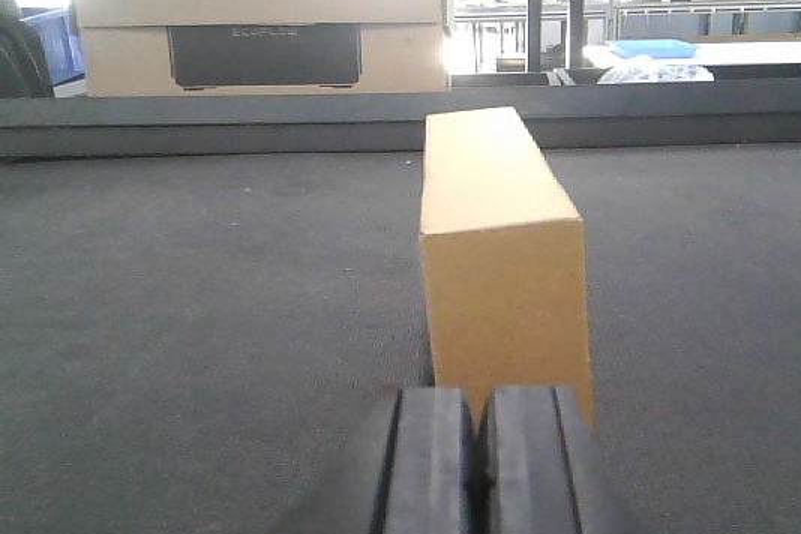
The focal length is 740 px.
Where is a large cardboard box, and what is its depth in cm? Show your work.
Position in the image: (257, 11)
Edges: (72, 8), (445, 4)
Size in the image = √((445 - 72)² + (8 - 4)²) = 373 px
Real size ≈ 47.0 cm
Distance from the camera = focal length · real size / size in the image = 740 · 47.0 / 373 = 93.2 cm
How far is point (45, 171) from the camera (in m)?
0.965
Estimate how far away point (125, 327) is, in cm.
51.8
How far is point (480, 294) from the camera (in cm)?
21.9
